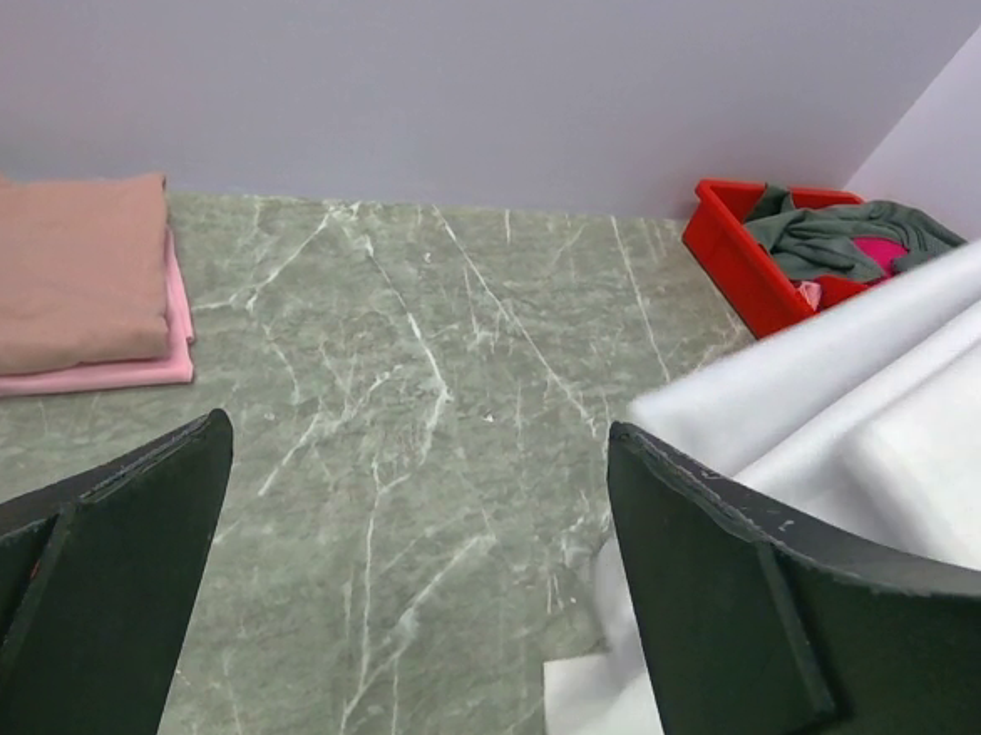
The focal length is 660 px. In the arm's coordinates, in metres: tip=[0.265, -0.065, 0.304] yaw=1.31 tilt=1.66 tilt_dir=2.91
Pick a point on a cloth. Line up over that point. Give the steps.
Cloth: at (34, 277)
Going straight down, the gripper lands: below the picture
Offset right in the picture ≈ -0.230 m
Offset up in the picture ≈ 0.266 m
Picture right, in the arm's axes = (cos(yaw), sin(yaw)) = (cos(1.31), sin(1.31)) = (0.258, 0.966)
Picture up, in the arm's axes = (-sin(yaw), cos(yaw)) = (-0.966, 0.258)
Move = offset right * picture right + offset up * picture up = -0.230 * (0.258, 0.966) + 0.266 * (-0.966, 0.258) = (-0.316, -0.154) m
Goal = tip + move = (0.265, -0.065) + (-0.316, -0.154) = (-0.051, -0.219) m
Length of the move = sqrt((-0.316)^2 + (-0.154)^2) = 0.352 m
Lined up to begin with (within 0.02 m)? 0.352 >= 0.02, so no
